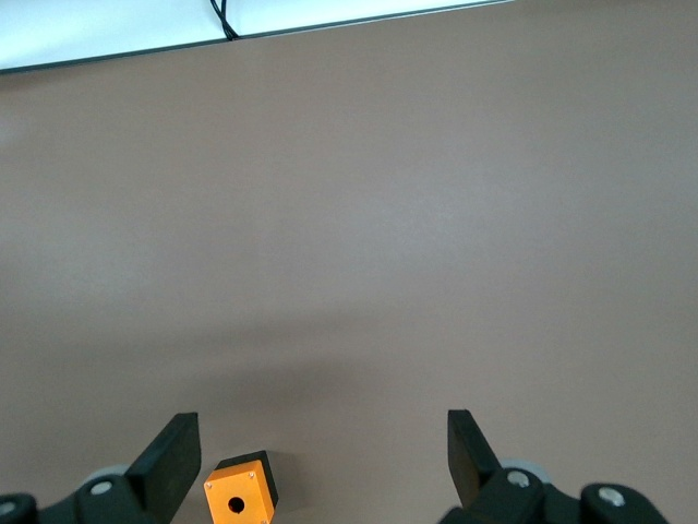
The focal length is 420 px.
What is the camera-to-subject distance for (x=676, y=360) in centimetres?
59.4

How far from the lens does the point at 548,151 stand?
596 mm

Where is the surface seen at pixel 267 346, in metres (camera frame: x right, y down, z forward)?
(-0.122, 0.121, 0.615)

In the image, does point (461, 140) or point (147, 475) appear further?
point (461, 140)

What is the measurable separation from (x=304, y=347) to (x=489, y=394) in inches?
10.78

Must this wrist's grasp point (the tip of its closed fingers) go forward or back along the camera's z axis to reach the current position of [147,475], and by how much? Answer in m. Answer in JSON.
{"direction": "back", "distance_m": 0.050}

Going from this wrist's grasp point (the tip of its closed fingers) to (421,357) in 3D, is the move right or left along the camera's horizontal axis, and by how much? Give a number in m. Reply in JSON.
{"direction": "right", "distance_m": 0.111}

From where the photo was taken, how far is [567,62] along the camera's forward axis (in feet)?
1.947

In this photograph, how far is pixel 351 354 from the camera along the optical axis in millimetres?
611

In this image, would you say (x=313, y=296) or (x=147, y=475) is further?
(x=313, y=296)

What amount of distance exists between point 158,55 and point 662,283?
0.799 metres

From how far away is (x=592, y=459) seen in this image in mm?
600

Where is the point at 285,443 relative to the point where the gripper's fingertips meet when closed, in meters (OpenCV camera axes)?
(-0.086, 0.204, 0.452)

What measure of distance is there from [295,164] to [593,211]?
432mm

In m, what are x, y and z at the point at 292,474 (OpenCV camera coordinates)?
(-0.086, 0.309, 0.616)

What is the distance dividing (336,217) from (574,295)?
1.171ft

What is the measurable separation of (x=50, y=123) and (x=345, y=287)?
500mm

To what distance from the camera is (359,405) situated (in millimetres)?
612

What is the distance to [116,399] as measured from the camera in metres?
0.623

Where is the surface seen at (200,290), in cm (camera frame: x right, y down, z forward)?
(-22.2, 4.0, 61.6)

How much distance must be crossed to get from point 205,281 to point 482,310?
0.403m

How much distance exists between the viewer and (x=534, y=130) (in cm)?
59.7

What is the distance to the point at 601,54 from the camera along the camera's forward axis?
0.591 m

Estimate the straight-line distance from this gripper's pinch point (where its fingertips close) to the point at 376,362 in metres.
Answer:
0.456
